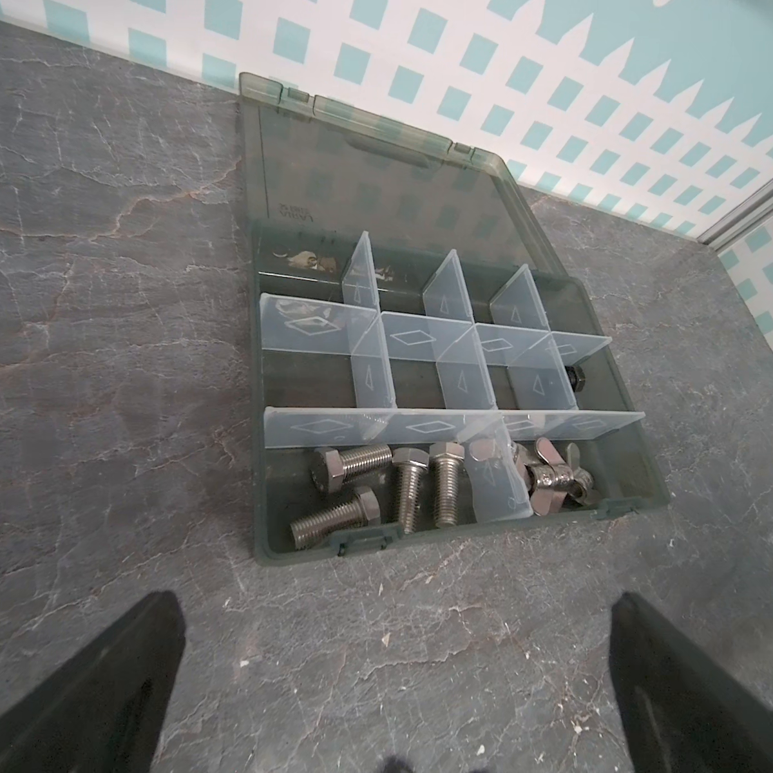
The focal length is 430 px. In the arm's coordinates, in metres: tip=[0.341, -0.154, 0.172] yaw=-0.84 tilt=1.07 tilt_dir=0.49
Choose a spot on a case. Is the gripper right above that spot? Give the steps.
Case: pixel (641, 462)
Going straight down, the gripper lands at: (259, 644)
Offset right in the picture ≈ 0.269 m
Offset up in the picture ≈ 0.115 m
Picture right, in the arm's axes = (cos(yaw), sin(yaw)) = (cos(-0.84), sin(-0.84)) = (0.667, -0.745)
Picture up, in the arm's axes = (-sin(yaw), cos(yaw)) = (0.745, 0.667)
Move = offset right × picture right + offset up × picture up = 0.269 × (0.667, -0.745) + 0.115 × (0.745, 0.667) = (0.265, -0.124) m
Target = tip + move = (0.341, -0.154) + (0.265, -0.124) = (0.606, -0.278) m
Distance to move = √(0.265² + (-0.124)²) = 0.293 m
Lined up (within 0.02 m)? 0.293 ≥ 0.02, so no
